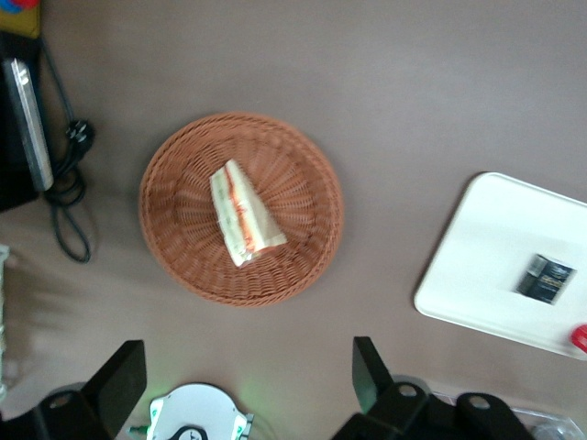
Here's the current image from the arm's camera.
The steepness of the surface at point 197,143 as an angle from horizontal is 58 deg.
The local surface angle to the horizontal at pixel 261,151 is 2 deg.
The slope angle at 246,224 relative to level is 43 deg.
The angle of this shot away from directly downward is 19 deg.
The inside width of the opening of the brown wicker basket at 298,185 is 0.272 metres.
